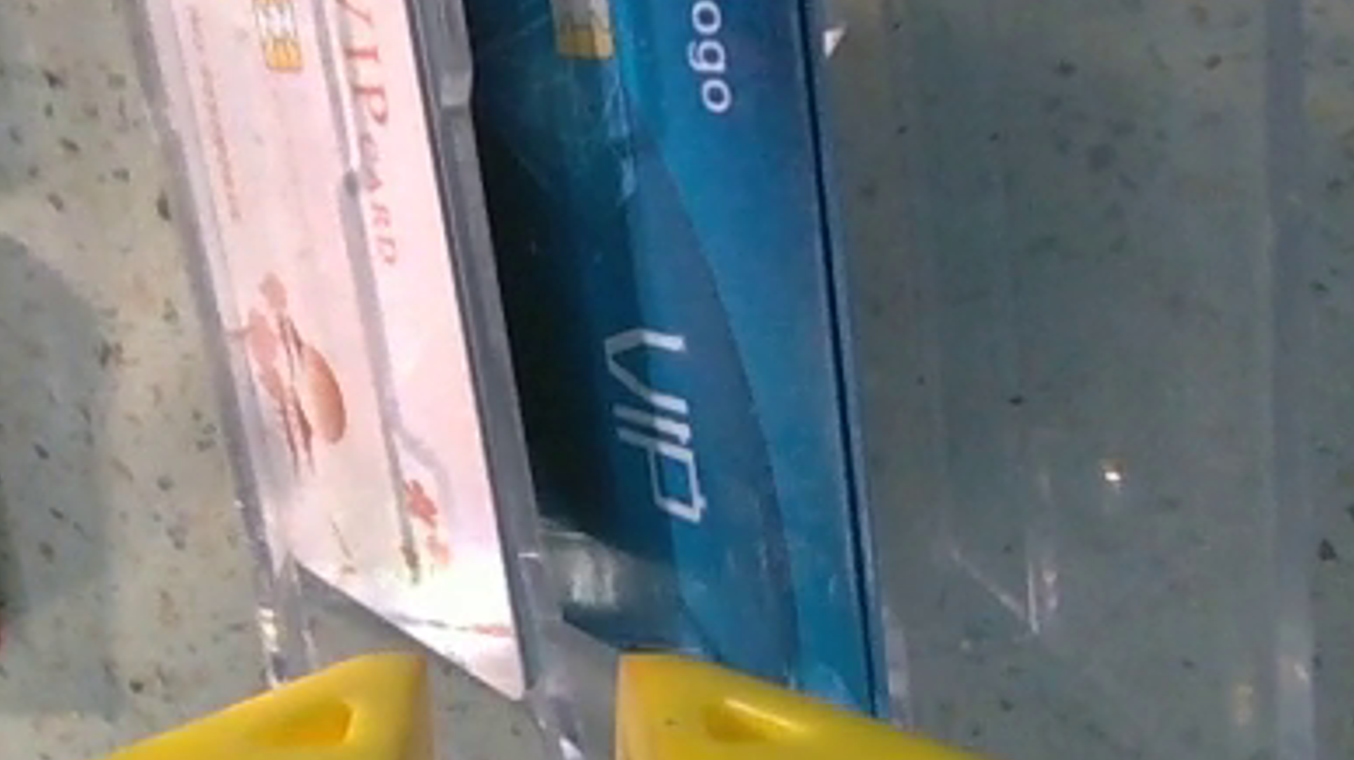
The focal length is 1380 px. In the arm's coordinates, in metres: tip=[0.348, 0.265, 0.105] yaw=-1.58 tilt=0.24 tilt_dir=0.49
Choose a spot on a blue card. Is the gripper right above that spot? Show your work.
Blue card: at (694, 271)
Spot straight below the gripper: (579, 406)
Offset right in the picture: about 0.012 m
Offset up in the picture: about 0.018 m
Picture right, in the arm's axes = (cos(yaw), sin(yaw)) = (cos(-1.58), sin(-1.58)) = (-0.009, -1.000)
Picture up, in the arm's axes = (-sin(yaw), cos(yaw)) = (1.000, -0.009)
Move = offset right * picture right + offset up * picture up = 0.012 * (-0.009, -1.000) + 0.018 * (1.000, -0.009) = (0.018, -0.012) m
New position = tip + move = (0.348, 0.265) + (0.018, -0.012) = (0.366, 0.253) m
Distance to move = sqrt(0.018^2 + (-0.012)^2) = 0.022 m
Lined up (within 0.02 m)? 0.022 >= 0.02, so no
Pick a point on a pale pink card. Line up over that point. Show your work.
Pale pink card: at (323, 306)
Spot straight below the gripper: (579, 406)
Offset right in the picture: about -0.030 m
Offset up in the picture: about 0.007 m
Picture right, in the arm's axes = (cos(yaw), sin(yaw)) = (cos(-1.58), sin(-1.58)) = (-0.009, -1.000)
Picture up, in the arm's axes = (-sin(yaw), cos(yaw)) = (1.000, -0.009)
Move = offset right * picture right + offset up * picture up = -0.030 * (-0.009, -1.000) + 0.007 * (1.000, -0.009) = (0.007, 0.030) m
New position = tip + move = (0.348, 0.265) + (0.007, 0.030) = (0.355, 0.295) m
Distance to move = sqrt(0.007^2 + 0.030^2) = 0.031 m
Already lined up (within 0.02 m)? 0.031 >= 0.02, so no
